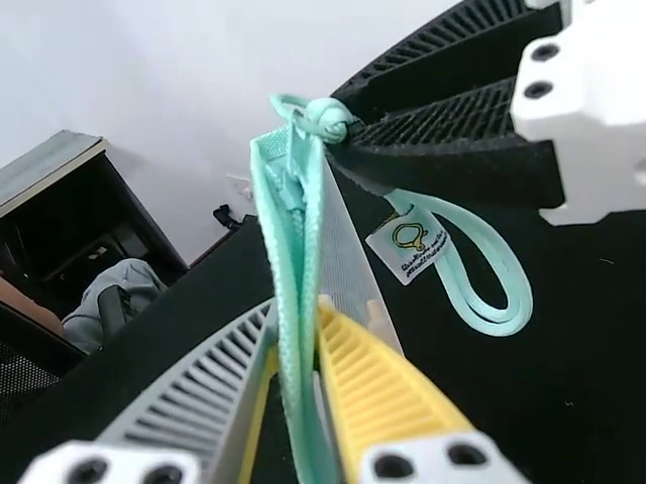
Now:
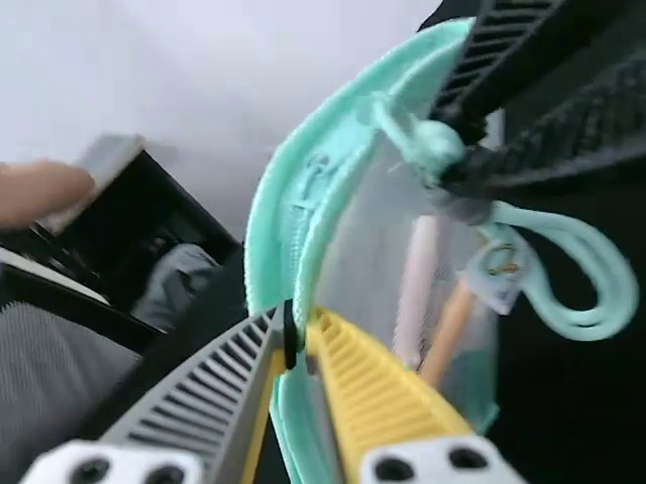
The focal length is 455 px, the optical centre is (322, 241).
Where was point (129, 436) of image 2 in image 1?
on the gripper
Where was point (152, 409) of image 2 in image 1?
on the gripper
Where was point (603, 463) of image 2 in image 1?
out of view
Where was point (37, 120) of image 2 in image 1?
out of view
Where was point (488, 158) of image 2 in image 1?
moved
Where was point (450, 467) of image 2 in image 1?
on the gripper
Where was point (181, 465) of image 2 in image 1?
on the gripper
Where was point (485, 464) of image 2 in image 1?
on the gripper
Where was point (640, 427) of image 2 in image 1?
out of view
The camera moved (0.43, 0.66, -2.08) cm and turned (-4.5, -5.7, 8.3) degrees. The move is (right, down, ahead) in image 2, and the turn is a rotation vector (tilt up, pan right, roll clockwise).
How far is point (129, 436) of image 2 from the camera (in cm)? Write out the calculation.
In image 1: it moves with the camera, so can't triangulate
Estimated depth ≈ 8.2 cm
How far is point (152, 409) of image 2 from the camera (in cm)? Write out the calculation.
In image 1: it moves with the camera, so can't triangulate
Estimated depth ≈ 8.8 cm
